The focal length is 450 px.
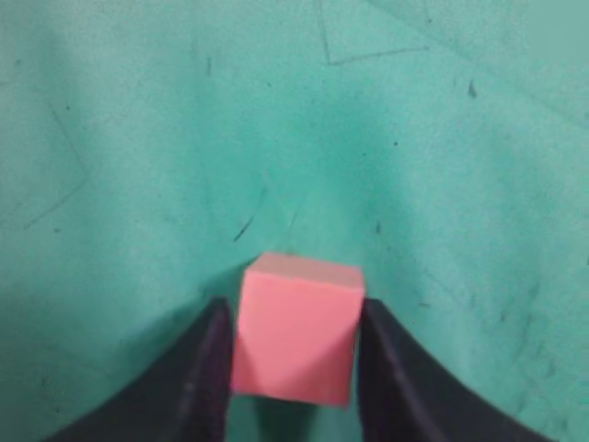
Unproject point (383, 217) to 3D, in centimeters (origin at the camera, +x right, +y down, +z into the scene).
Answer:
(2.7, 0.4, 14.0)

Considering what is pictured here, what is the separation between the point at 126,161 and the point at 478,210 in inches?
4.35

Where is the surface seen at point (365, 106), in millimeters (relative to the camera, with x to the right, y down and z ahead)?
(21, -30, 139)

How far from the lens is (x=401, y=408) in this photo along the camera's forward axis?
7.9 centimetres

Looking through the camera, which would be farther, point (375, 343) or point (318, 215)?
point (318, 215)

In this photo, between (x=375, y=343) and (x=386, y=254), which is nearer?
(x=375, y=343)

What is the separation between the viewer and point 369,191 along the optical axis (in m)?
0.139

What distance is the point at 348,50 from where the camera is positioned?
13.9cm

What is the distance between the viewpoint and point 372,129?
5.47 inches

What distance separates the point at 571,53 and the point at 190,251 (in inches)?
5.14

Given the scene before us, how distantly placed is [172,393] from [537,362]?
11.5 cm

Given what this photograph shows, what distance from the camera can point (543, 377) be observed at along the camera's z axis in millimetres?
139

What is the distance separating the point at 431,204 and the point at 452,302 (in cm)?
3.1

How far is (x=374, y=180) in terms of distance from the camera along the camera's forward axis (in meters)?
0.139

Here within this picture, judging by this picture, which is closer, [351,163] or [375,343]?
[375,343]

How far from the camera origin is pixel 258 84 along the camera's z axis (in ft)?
0.462

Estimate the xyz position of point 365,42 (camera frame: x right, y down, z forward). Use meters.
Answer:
(0.021, -0.050, 0.139)

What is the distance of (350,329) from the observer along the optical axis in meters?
0.110

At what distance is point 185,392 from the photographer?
0.075 meters

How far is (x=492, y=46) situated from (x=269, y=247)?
0.091m

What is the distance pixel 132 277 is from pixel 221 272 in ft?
0.094
